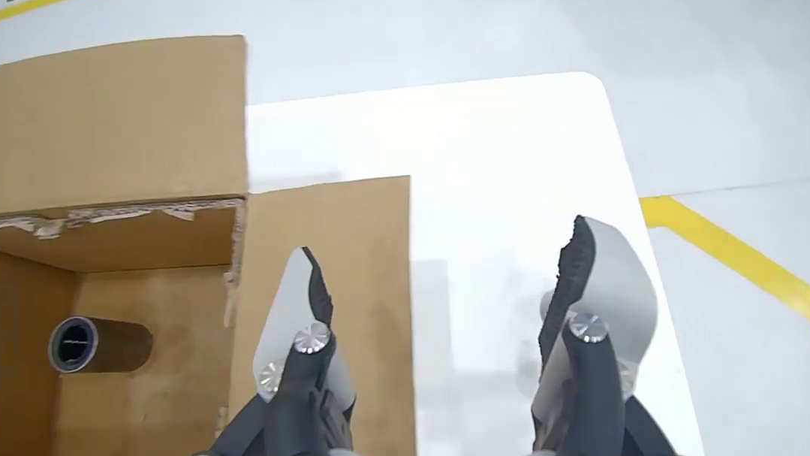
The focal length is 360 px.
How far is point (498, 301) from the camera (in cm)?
39.0
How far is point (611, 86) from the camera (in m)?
1.214
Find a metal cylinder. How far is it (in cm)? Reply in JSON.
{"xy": [84, 344], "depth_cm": 31.2}
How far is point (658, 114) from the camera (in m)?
1.169
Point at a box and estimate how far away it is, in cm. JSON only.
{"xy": [124, 212], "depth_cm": 25.3}
